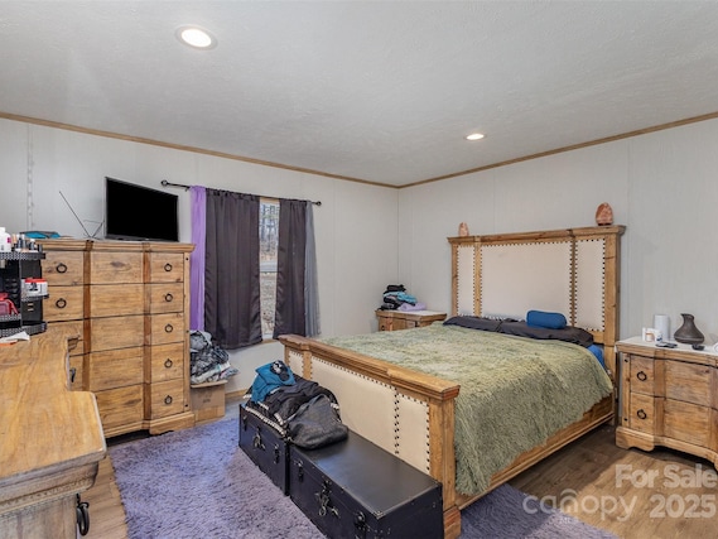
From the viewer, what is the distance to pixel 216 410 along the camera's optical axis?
3303mm

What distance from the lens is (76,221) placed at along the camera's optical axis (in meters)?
3.03

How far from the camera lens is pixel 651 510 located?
87.2 inches

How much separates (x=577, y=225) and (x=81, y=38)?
3.99 meters

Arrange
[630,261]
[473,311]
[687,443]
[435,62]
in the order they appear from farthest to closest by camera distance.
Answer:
[473,311] → [630,261] → [687,443] → [435,62]

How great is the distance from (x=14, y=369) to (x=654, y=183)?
4.22m

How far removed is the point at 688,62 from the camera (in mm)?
2193

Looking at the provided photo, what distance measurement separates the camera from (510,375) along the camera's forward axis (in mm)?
2321

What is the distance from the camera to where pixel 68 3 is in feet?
5.22

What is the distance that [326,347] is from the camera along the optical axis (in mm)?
2724

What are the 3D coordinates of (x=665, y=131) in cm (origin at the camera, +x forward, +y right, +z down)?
(317, 246, -111)

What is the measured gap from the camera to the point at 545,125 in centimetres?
313

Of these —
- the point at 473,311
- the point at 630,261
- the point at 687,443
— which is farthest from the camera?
the point at 473,311

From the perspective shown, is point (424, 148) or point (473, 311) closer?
point (424, 148)

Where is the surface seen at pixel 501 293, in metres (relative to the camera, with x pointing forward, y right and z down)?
(4.10, 1.51, 0.26)

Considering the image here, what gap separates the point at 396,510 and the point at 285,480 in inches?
33.9

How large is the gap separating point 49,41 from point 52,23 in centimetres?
18

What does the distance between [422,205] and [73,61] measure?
392cm

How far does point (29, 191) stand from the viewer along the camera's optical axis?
9.28ft

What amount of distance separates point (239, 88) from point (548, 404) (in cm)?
281

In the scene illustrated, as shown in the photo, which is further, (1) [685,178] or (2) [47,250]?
(1) [685,178]

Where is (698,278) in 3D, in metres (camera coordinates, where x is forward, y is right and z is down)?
(3.02, 2.60, 0.07)
